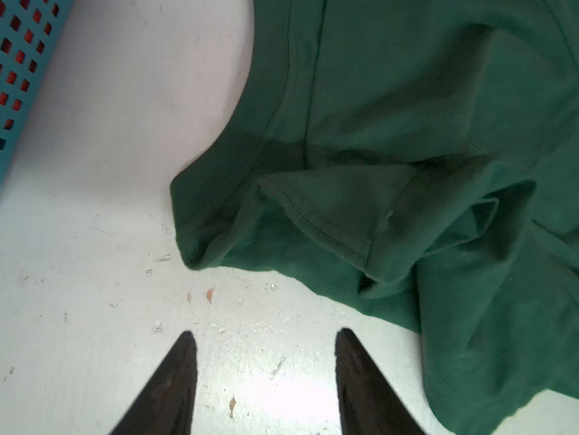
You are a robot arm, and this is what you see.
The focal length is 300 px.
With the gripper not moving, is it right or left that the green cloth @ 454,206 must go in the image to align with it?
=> left
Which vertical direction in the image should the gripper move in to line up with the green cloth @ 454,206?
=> up
